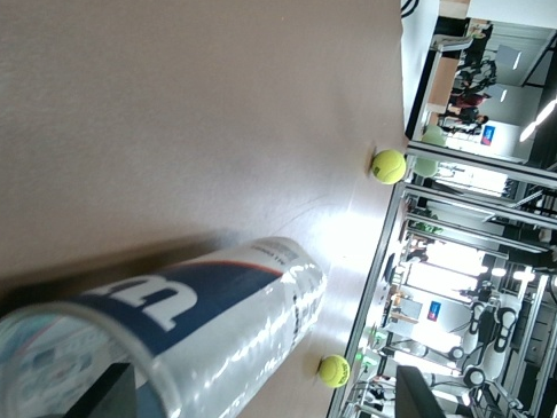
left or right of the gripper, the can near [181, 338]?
left
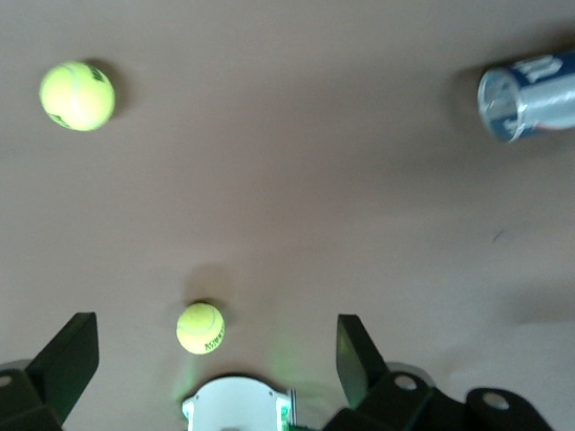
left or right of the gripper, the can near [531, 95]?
right
